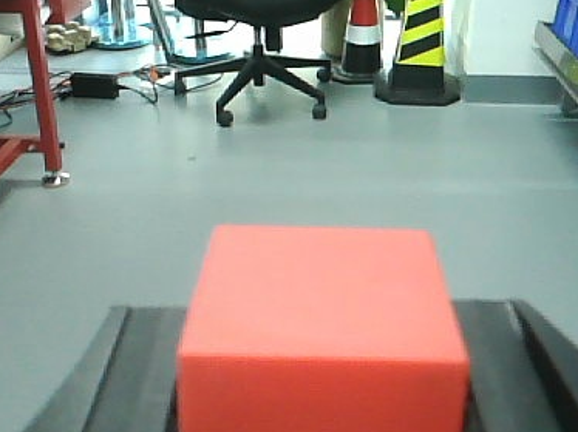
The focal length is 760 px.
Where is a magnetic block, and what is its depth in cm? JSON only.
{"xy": [325, 378], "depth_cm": 8.4}
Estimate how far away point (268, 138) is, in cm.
263.2
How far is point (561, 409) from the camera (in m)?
0.09
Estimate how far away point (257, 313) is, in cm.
8.8
